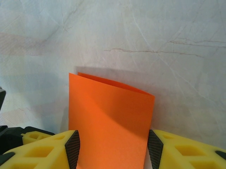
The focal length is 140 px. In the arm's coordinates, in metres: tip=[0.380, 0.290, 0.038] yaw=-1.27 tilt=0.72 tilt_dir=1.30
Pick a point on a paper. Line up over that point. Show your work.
Paper: at (111, 116)
Spot straight below the gripper: (126, 128)
Error right in the image ≈ -0.016 m
Error up in the image ≈ 0.006 m
Image right, in the arm's axes = (cos(yaw), sin(yaw)) = (cos(-1.27), sin(-1.27)) = (0.296, -0.955)
Image up, in the arm's axes = (-sin(yaw), cos(yaw)) = (0.955, 0.296)
Move = error right × image right + error up × image up = -0.016 × (0.296, -0.955) + 0.006 × (0.955, 0.296) = (0.001, 0.017) m
Target = tip + move = (0.380, 0.290) + (0.001, 0.017) = (0.381, 0.307) m
Distance to move = √(0.001² + 0.017²) = 0.017 m
Lined up before the move (within 0.02 m)? 0.017 < 0.02, so yes
